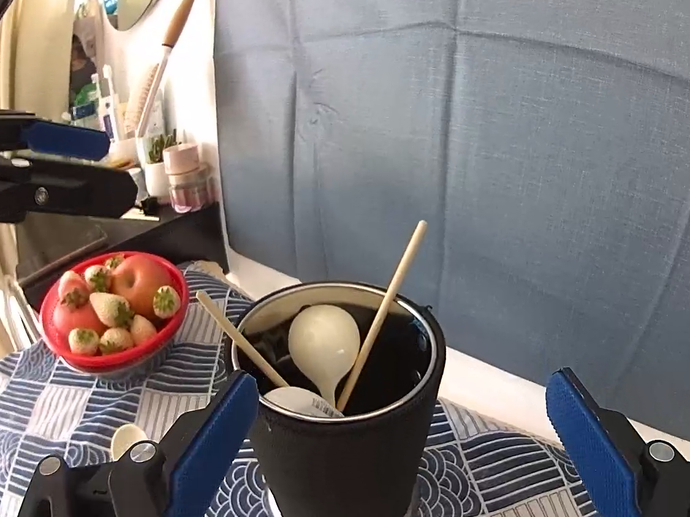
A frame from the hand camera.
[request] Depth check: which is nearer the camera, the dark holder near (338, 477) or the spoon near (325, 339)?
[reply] dark holder
